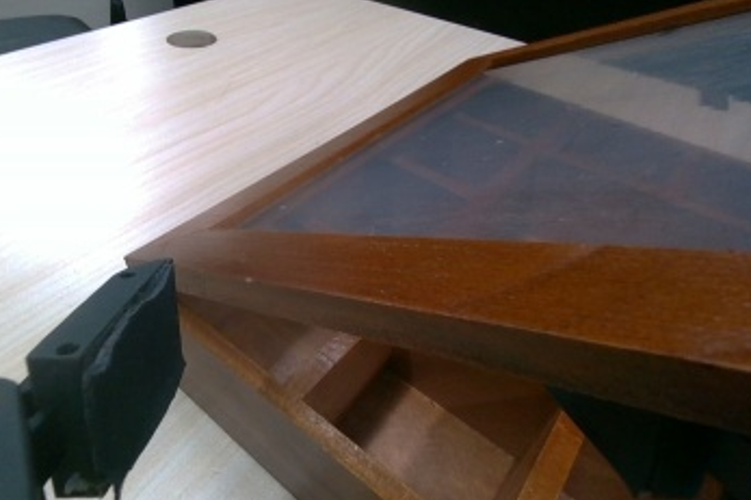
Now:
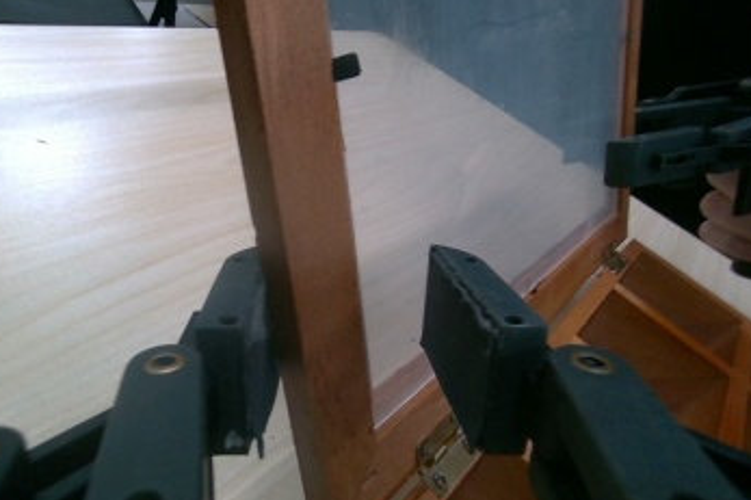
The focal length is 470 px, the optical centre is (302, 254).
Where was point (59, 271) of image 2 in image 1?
[1, 215]
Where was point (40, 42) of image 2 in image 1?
out of view
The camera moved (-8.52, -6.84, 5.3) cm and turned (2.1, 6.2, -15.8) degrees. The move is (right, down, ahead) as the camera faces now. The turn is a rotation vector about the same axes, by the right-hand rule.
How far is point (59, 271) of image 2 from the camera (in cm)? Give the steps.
Match in image 1: (1, 215)
Lens distortion: small
With the camera's turn undone = (1, 215) rotated by (-2.1, -6.2, 15.8) degrees = (-52, 136)
Shift in y = 136 - 271 = -135 px
Pixels from centre = 136 - 254 = -118 px
Depth = (focal length × move down - pixels from centre × move ahead) / shift = (470 × (-6.84) - (-118) × 5.3) / (-135) = (-3214.8 - (-625.4)) / (-135) = -2589.4 / (-135) = 19.2 cm
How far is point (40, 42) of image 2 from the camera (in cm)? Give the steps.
Match in image 1: out of view, so can't triangulate
Depth by eye ≈ 31.1 cm
